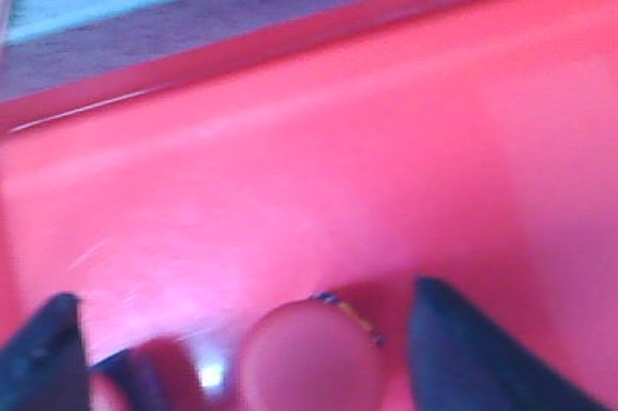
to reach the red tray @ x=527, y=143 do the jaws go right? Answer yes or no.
Yes.
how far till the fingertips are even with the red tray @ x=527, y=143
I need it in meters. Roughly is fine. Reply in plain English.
Projected onto the approach axis, the distance from the fingertips to the red tray @ x=527, y=143 comes to 0.16 m.
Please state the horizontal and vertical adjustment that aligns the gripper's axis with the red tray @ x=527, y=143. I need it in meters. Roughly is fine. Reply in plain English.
To line the gripper up with the red tray @ x=527, y=143 in its own frame, it should move 0.10 m to the right and 0.03 m down.
